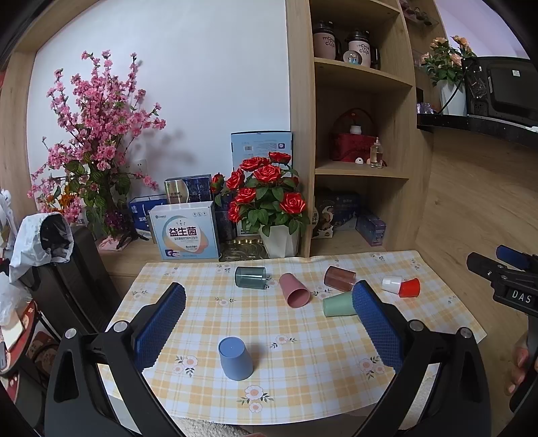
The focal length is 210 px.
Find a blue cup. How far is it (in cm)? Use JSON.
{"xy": [236, 361], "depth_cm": 31.8}
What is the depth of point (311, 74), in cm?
48.7
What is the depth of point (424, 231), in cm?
69.3
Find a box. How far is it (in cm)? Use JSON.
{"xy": [184, 228], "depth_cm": 76.2}
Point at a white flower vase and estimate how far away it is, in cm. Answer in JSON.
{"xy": [281, 244], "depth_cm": 73.5}
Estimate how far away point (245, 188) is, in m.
0.598
